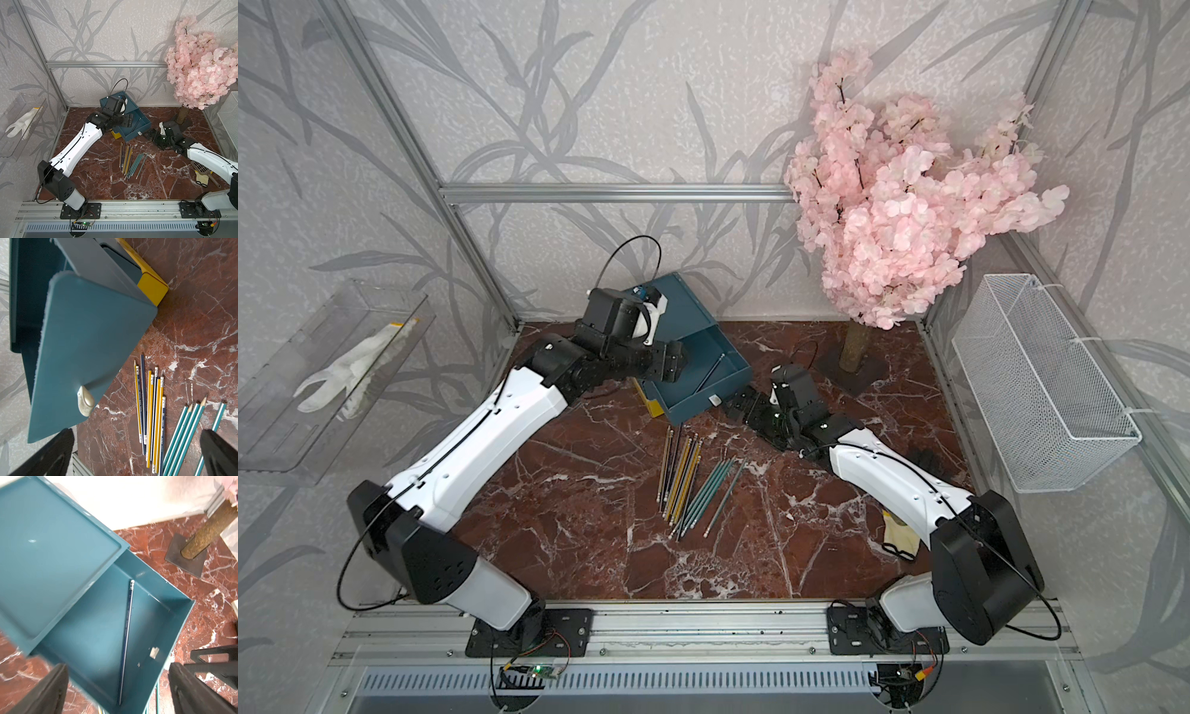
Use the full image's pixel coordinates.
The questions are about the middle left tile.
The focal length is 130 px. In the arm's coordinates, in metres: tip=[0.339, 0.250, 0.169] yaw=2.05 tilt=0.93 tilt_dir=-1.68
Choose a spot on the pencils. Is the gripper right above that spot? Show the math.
Pencils: at (153, 417)
Going straight down, the gripper lands at: (216, 394)
Error right in the image ≈ -0.118 m
Error up in the image ≈ -0.067 m
Image right, in the arm's axes = (cos(yaw), sin(yaw)) = (cos(2.05), sin(2.05)) = (-0.461, 0.887)
Image up, in the arm's axes = (-sin(yaw), cos(yaw)) = (-0.887, -0.461)
Move = error right * image right + error up * image up = -0.118 * (-0.461, 0.887) + (-0.067) * (-0.887, -0.461) = (0.114, -0.074) m
New position = tip + move = (0.339, 0.250) + (0.114, -0.074) = (0.453, 0.176) m
Distance to move = sqrt(0.114^2 + (-0.074)^2) = 0.136 m
Lined up (within 0.02 m)? 0.136 >= 0.02, so no
